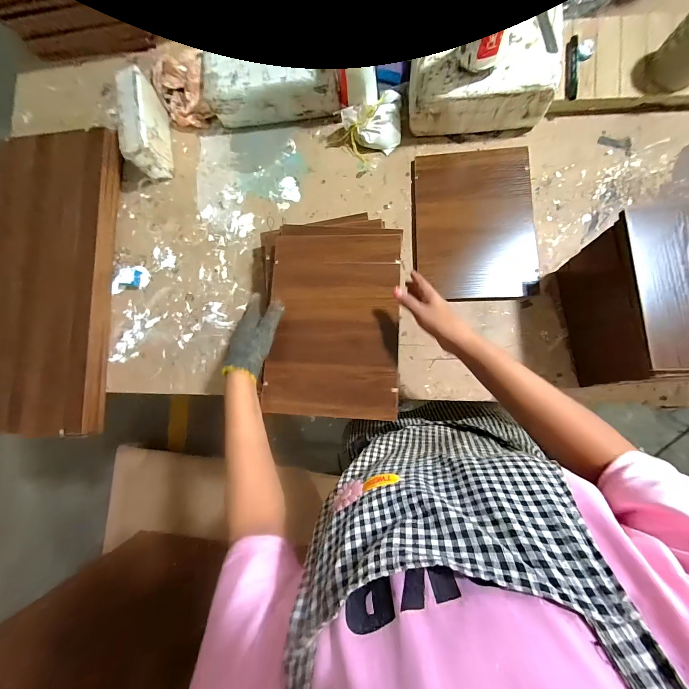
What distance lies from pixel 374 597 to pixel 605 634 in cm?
13.6

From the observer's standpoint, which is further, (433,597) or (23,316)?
(23,316)

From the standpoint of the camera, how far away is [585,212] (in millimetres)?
630

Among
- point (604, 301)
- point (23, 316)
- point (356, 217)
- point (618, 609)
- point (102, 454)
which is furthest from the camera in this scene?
point (102, 454)

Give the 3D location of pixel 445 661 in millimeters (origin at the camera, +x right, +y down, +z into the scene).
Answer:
(56, 176, 164)

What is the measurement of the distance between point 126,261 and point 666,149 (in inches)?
48.91

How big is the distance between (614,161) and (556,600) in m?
0.852

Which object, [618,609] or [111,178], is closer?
[618,609]

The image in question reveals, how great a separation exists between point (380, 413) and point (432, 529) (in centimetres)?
25.7

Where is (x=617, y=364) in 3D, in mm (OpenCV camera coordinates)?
(441, 32, 478)

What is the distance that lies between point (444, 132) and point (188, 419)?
65.50 inches

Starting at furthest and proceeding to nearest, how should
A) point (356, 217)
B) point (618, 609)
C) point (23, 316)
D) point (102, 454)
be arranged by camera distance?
1. point (102, 454)
2. point (23, 316)
3. point (356, 217)
4. point (618, 609)

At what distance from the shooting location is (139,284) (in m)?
0.704

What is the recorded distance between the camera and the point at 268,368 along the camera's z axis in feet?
1.733

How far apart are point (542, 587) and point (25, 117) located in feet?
4.405

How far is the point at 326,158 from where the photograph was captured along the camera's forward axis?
0.699 meters

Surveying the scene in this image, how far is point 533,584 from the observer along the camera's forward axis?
181 mm

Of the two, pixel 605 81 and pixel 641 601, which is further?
pixel 605 81

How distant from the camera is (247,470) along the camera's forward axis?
418mm

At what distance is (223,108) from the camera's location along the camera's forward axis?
2.213 ft

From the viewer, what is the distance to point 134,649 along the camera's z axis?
106.6cm

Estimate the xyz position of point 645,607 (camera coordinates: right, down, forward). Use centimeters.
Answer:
(16.9, 14.7, 16.5)

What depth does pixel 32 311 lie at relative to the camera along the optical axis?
27.19 inches
